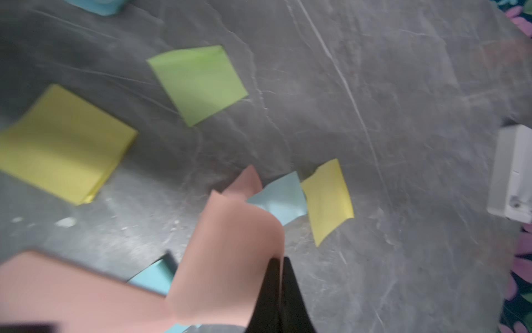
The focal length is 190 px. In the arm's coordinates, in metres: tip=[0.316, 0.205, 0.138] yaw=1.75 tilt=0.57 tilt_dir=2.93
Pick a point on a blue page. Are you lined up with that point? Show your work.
Blue page: pixel (281, 199)
Spot straight below the gripper: (249, 215)
Error right in the image ≈ 0.038 m
Error up in the image ≈ 0.018 m
Image right, in the arm's axes = (cos(yaw), sin(yaw)) = (cos(1.75), sin(1.75)) = (-0.178, 0.984)
Image up, in the arm's axes = (-sin(yaw), cos(yaw)) = (-0.984, -0.178)
Move = error right * image right + error up * image up = 0.038 * (-0.178, 0.984) + 0.018 * (-0.984, -0.178) = (-0.024, 0.034) m
Goal = tip + move = (0.316, 0.205) + (-0.024, 0.034) = (0.292, 0.239) m
Length of the move = sqrt((-0.024)^2 + 0.034^2) = 0.042 m
Lined up (within 0.02 m)? 0.042 >= 0.02, so no
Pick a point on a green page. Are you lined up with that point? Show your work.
Green page: pixel (196, 74)
Spot straight below the gripper: (249, 215)
Error right in the image ≈ -0.061 m
Error up in the image ≈ 0.147 m
Image right, in the arm's axes = (cos(yaw), sin(yaw)) = (cos(1.75), sin(1.75)) = (-0.178, 0.984)
Image up, in the arm's axes = (-sin(yaw), cos(yaw)) = (-0.984, -0.178)
Move = error right * image right + error up * image up = -0.061 * (-0.178, 0.984) + 0.147 * (-0.984, -0.178) = (-0.134, -0.086) m
Goal = tip + move = (0.316, 0.205) + (-0.134, -0.086) = (0.182, 0.119) m
Length of the move = sqrt((-0.134)^2 + (-0.086)^2) = 0.159 m
Lined up (within 0.02 m)? 0.159 >= 0.02, so no
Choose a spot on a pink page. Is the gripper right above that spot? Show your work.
Pink page: pixel (80, 294)
Spot straight below the gripper: (249, 215)
Error right in the image ≈ -0.158 m
Error up in the image ≈ -0.060 m
Image right, in the arm's axes = (cos(yaw), sin(yaw)) = (cos(1.75), sin(1.75)) = (-0.178, 0.984)
Image up, in the arm's axes = (-sin(yaw), cos(yaw)) = (-0.984, -0.178)
Move = error right * image right + error up * image up = -0.158 * (-0.178, 0.984) + (-0.060) * (-0.984, -0.178) = (0.087, -0.145) m
Goal = tip + move = (0.316, 0.205) + (0.087, -0.145) = (0.403, 0.060) m
Length of the move = sqrt(0.087^2 + (-0.145)^2) = 0.169 m
Lined up (within 0.02 m)? 0.169 >= 0.02, so no
